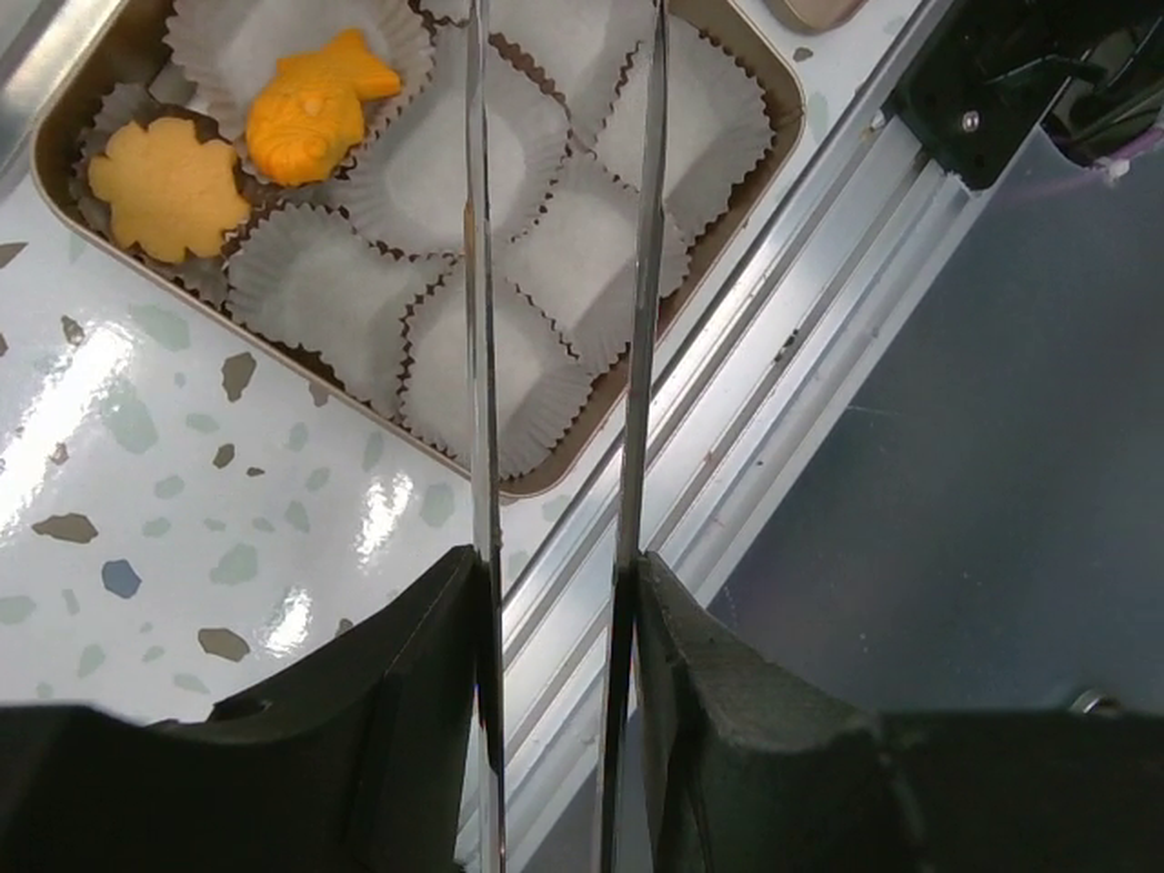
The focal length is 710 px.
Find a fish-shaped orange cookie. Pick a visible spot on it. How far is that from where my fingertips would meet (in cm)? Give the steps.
Where the fingertips would meet: pixel (554, 559), depth ≈ 14.8 cm
Fish-shaped orange cookie: pixel (304, 122), depth ≈ 22.7 cm
Forward = object depth − fingertip depth = 22.7 − 14.8 = 7.9 cm
Right of the fingertips ≈ -8.5 cm
Down from the fingertips ≈ -12.8 cm
Total distance = √(forward² + right² + down²) = √(7.9² + (-8.5)² + (-12.8)²) = 17.3 cm
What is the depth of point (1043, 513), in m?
0.408
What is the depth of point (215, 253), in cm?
23.3
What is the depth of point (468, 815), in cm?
33.4
